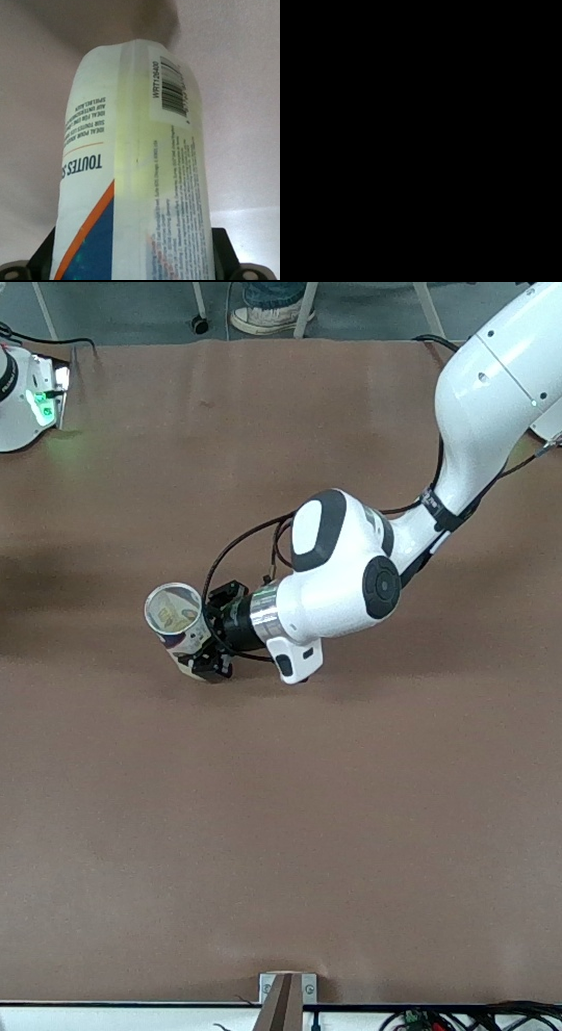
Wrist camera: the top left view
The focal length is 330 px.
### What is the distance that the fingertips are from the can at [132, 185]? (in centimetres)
6.3 centimetres

